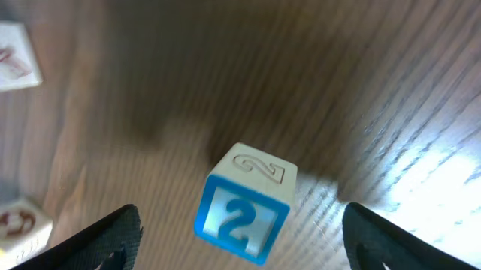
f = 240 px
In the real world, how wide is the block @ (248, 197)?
2.8 cm
